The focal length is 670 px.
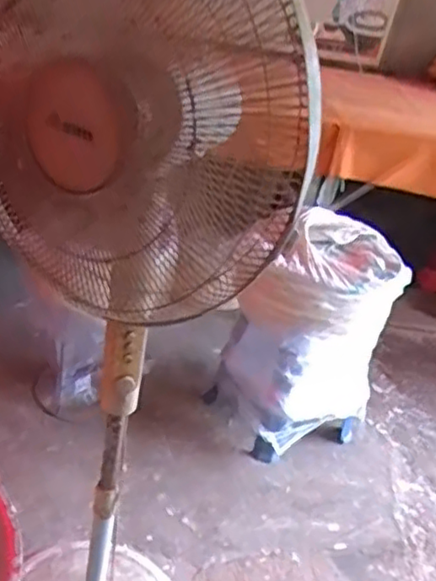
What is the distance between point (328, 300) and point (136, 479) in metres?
0.74

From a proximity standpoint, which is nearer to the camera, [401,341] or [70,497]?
[70,497]

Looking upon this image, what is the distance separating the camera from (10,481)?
71.62 inches

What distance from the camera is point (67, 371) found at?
6.804 ft

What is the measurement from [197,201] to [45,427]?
1.36 metres

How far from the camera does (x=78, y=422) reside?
197.0cm

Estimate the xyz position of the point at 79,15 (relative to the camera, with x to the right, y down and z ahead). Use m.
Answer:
(-0.167, -0.321, 0.835)

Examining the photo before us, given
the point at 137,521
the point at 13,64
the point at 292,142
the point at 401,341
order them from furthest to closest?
the point at 401,341, the point at 137,521, the point at 13,64, the point at 292,142

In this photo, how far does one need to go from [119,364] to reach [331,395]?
45.79 inches

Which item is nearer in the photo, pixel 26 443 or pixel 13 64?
pixel 13 64

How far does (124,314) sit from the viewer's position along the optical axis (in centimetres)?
88.2

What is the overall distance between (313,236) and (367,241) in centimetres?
16.2

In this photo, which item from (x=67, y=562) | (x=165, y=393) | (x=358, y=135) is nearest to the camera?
(x=67, y=562)

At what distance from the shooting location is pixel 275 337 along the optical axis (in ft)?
6.60

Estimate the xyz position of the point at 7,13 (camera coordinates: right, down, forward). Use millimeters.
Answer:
(-243, -313, 794)

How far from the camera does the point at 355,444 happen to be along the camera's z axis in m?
2.22

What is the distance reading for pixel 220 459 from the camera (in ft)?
6.78

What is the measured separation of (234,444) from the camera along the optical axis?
2.15 m

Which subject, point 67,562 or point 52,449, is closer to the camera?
point 67,562

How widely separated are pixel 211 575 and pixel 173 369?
2.755 ft

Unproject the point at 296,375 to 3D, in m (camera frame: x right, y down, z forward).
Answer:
(0.224, 0.251, 1.958)

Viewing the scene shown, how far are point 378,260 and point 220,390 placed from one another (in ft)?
2.17

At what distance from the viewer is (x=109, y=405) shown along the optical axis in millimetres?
1089
